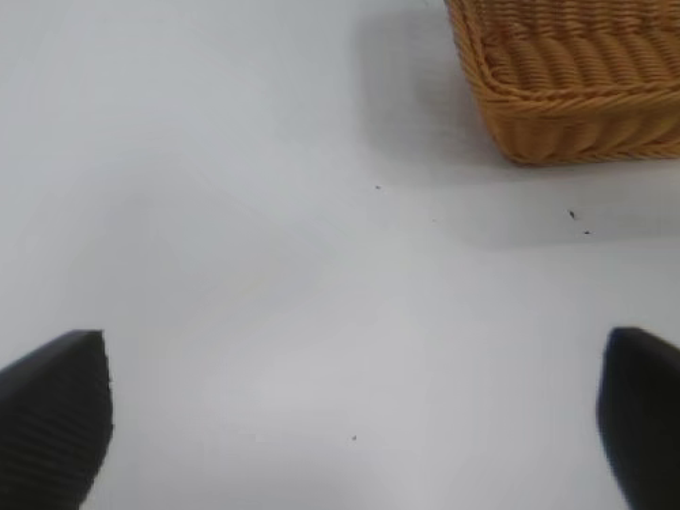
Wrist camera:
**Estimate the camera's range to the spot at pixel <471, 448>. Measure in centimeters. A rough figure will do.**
Estimated at 34 centimeters.

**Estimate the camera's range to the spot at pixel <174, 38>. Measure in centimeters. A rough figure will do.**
Estimated at 54 centimeters.

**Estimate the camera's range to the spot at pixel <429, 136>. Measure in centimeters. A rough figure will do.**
Estimated at 46 centimeters.

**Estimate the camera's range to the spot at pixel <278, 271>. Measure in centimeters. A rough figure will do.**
Estimated at 40 centimeters.

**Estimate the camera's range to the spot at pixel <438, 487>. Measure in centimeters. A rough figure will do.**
Estimated at 33 centimeters.

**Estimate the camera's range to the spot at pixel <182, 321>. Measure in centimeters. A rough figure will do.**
Estimated at 39 centimeters.

